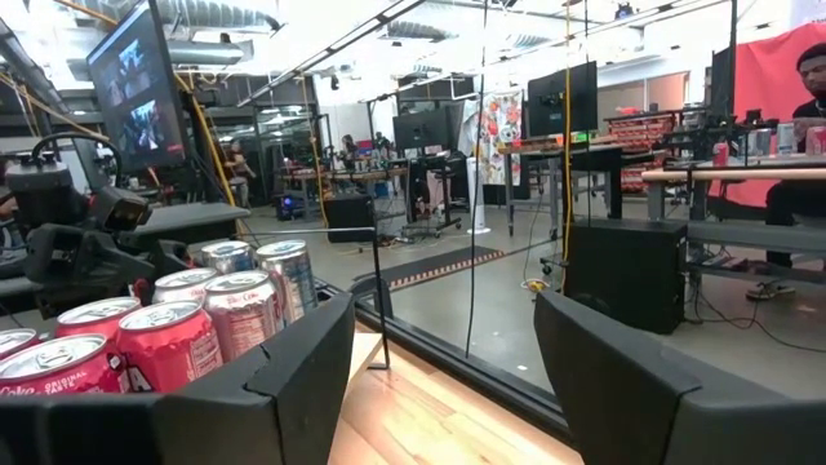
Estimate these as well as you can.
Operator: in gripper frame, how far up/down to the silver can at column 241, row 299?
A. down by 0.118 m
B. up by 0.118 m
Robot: A. down by 0.118 m
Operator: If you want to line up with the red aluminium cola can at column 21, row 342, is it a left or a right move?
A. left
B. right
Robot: A. left
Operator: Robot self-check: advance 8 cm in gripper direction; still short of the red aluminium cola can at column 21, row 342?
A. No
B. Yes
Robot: B. Yes
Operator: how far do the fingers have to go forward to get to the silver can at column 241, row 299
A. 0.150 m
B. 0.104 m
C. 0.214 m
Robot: C. 0.214 m
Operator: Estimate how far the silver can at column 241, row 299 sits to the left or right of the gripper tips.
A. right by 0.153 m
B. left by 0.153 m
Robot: B. left by 0.153 m
